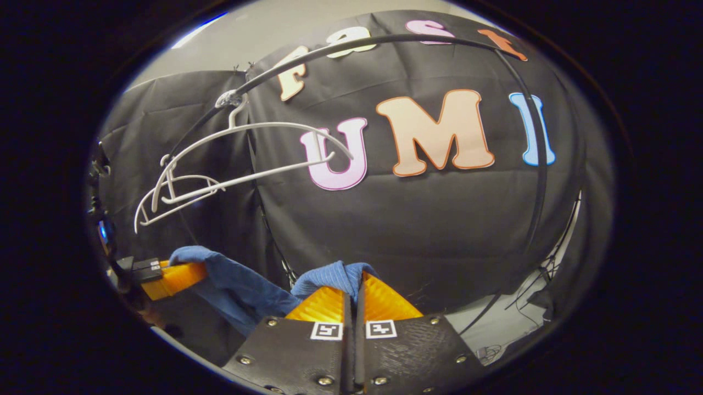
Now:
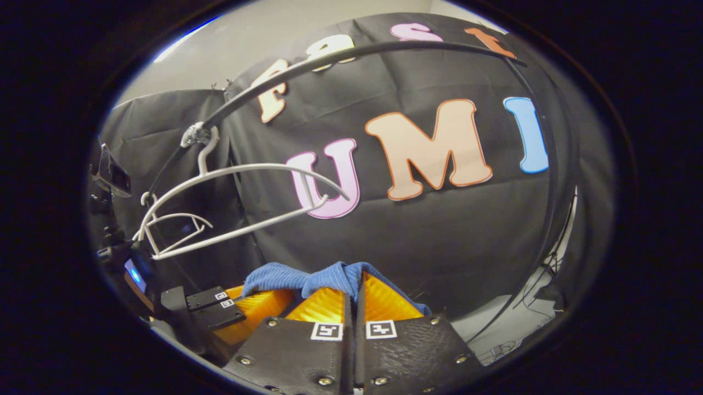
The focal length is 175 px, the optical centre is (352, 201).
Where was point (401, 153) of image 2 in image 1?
[408, 133]
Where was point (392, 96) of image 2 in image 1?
[403, 82]
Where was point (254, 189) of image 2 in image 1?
[267, 160]
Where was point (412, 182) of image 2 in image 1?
[416, 160]
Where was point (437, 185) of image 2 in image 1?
[440, 165]
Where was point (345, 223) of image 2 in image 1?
[350, 195]
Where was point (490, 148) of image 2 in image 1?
[494, 137]
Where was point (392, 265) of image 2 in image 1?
[391, 241]
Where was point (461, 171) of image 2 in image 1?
[463, 154]
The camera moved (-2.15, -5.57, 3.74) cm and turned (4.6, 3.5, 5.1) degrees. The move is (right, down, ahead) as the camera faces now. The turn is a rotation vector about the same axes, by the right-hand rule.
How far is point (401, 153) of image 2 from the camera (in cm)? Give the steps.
Same point in image 1: (408, 133)
Lens distortion: too large to triangulate
Depth ≈ 49.7 cm
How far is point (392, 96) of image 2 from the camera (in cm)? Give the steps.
Same point in image 1: (403, 82)
Lens distortion: too large to triangulate
Depth ≈ 44.7 cm
